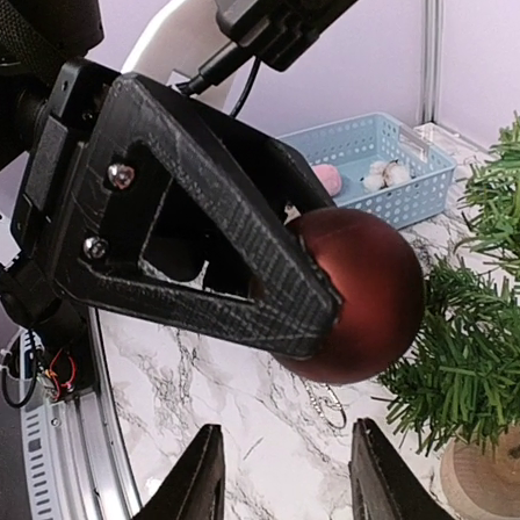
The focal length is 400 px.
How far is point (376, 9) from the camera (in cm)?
64.3
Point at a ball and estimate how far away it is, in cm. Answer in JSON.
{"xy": [358, 294], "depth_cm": 8.5}
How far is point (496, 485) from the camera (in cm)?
23.9
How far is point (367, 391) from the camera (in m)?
0.373
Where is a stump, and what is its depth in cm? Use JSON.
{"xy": [503, 474], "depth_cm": 24.4}
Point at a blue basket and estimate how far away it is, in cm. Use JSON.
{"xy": [369, 166], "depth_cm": 67.1}
